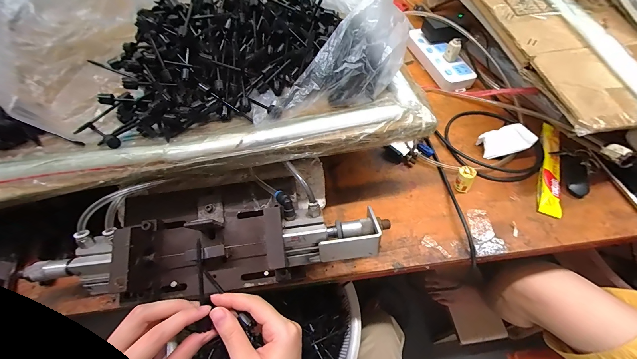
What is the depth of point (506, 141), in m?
0.465
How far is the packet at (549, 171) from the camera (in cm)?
46.9
